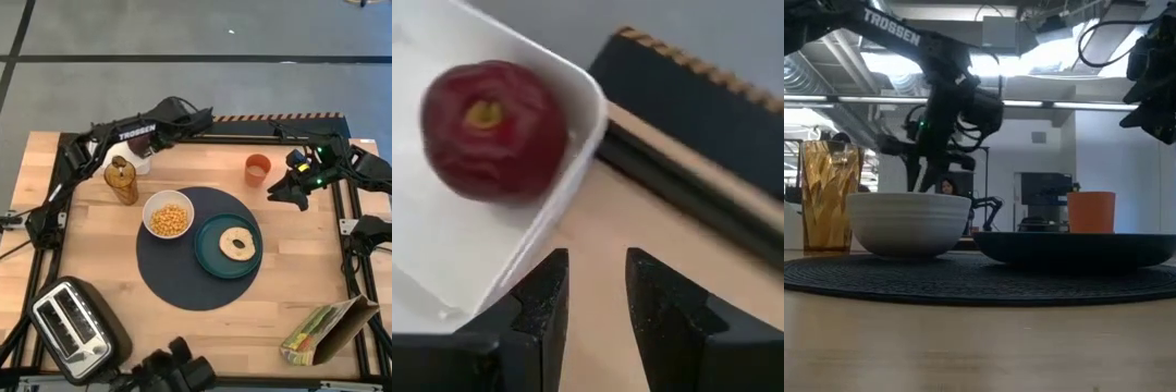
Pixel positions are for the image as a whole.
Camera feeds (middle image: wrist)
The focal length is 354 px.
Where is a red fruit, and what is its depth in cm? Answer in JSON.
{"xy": [495, 131], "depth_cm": 15.0}
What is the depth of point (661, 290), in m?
0.076
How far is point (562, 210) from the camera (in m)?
0.224
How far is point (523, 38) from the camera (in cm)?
15.5
